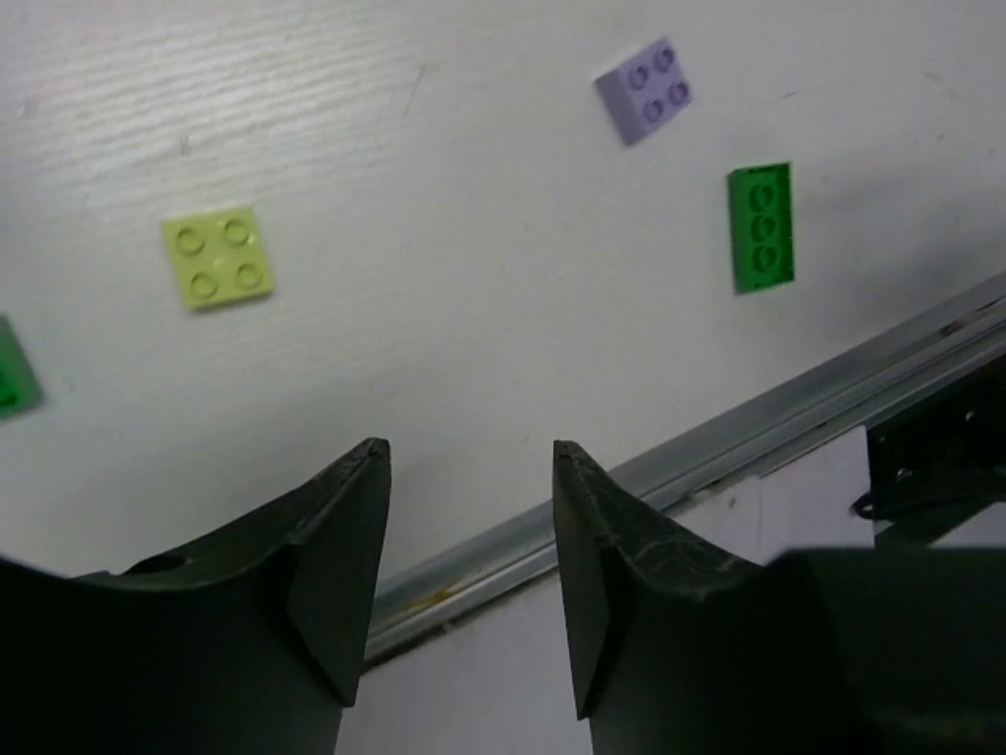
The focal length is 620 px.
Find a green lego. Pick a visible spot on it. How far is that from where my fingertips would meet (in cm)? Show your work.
Where the fingertips would meet: at (468, 453), depth ≈ 14.9 cm
Green lego: at (760, 189), depth ≈ 32.2 cm
Forward = object depth - fingertip depth = 32.2 - 14.9 = 17.3 cm
Right of the fingertips ≈ 14.6 cm
Down from the fingertips ≈ -11.9 cm
Distance = √(forward² + right² + down²) = √(17.3² + 14.6² + (-11.9)²) = 25.6 cm
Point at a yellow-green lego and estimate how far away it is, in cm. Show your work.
Location: (217, 252)
Edges: (209, 214), (227, 302)
Size in pixels = √((227 - 209)² + (302 - 214)²) = 90 px
Actual size ≈ 3.2 cm
Depth = focal length × actual size / size in pixels = 620 × 3.2 / 90 = 22.0 cm
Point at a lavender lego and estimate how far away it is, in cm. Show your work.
Location: (645, 93)
Edges: (610, 114), (680, 69)
Size in pixels = √((680 - 610)² + (114 - 69)²) = 83 px
Actual size ≈ 3.7 cm
Depth = focal length × actual size / size in pixels = 620 × 3.7 / 83 = 27.6 cm
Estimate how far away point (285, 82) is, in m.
0.238
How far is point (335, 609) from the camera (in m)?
0.101
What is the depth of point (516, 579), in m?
0.319
